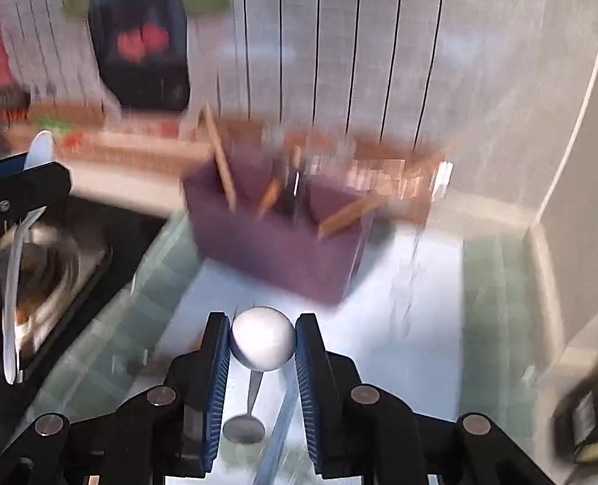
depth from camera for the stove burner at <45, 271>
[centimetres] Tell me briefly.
From the lens, the stove burner at <45, 271> is about 35.8 centimetres away.
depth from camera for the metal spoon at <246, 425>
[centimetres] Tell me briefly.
From the lens, the metal spoon at <246, 425> is about 29.5 centimetres away.
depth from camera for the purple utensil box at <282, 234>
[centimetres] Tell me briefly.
From the lens, the purple utensil box at <282, 234> is about 33.3 centimetres away.
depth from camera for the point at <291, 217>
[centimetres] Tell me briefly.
From the lens, the point at <291, 217> is about 38.5 centimetres away.
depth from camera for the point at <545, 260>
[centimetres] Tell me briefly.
From the lens, the point at <545, 260> is about 36.6 centimetres away.
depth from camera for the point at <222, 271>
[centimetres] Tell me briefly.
From the lens, the point at <222, 271> is about 41.4 centimetres away.
